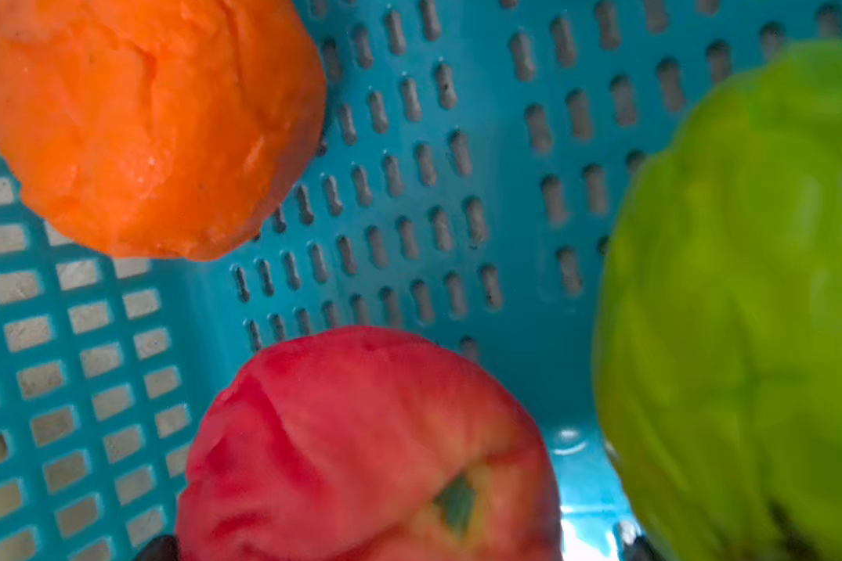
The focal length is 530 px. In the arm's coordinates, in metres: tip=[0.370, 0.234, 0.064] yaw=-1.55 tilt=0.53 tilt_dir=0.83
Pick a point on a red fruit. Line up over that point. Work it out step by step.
Red fruit: pixel (367, 494)
Where the gripper would land: (406, 558)
Offset right in the image ≈ 0.001 m
Offset up in the image ≈ 0.021 m
Image right, in the arm's axes = (cos(yaw), sin(yaw)) = (cos(-1.55), sin(-1.55)) = (0.021, -1.000)
Image up, in the arm's axes = (-sin(yaw), cos(yaw)) = (1.000, 0.021)
Move = offset right × image right + offset up × image up = 0.001 × (0.021, -1.000) + 0.021 × (1.000, 0.021) = (0.021, -0.001) m
Target = tip + move = (0.370, 0.234) + (0.021, -0.001) = (0.391, 0.233) m
Distance to move = √(0.021² + (-0.001)²) = 0.021 m
Lined up to begin with (within 0.02 m)? 0.021 ≥ 0.02, so no
